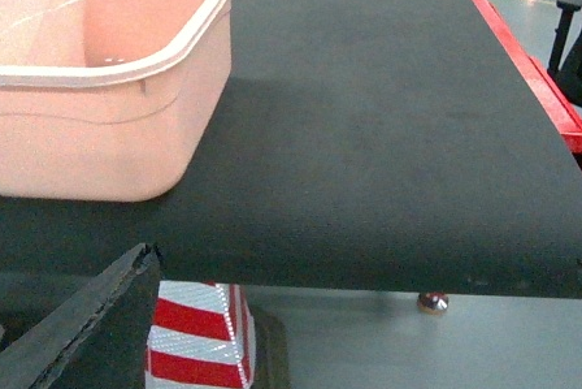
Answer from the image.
The box at (78, 116) closer than 23 cm to the fingertips? -> no
